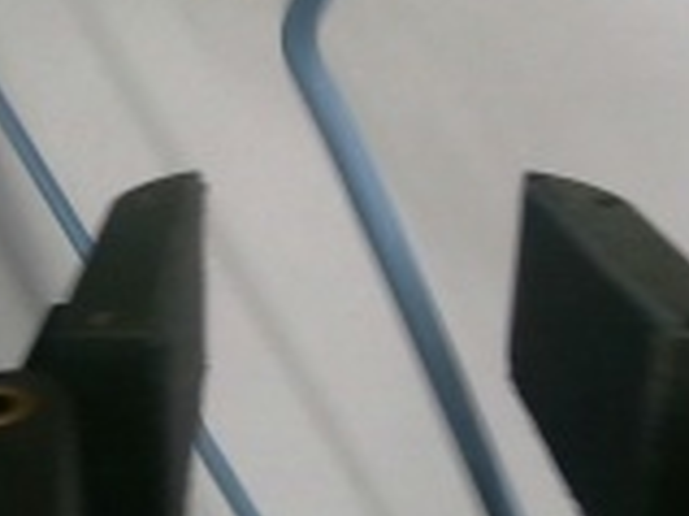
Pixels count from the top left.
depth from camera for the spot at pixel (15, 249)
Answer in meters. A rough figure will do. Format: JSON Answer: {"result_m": 0.26}
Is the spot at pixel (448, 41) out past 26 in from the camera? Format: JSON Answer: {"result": false}
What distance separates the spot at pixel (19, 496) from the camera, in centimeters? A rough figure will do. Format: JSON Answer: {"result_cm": 6}
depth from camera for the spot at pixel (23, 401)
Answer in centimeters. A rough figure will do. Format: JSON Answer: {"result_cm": 7}
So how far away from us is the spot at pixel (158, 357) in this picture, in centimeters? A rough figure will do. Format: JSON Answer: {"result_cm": 7}
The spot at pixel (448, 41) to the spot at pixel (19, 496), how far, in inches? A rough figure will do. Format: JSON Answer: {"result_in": 10}
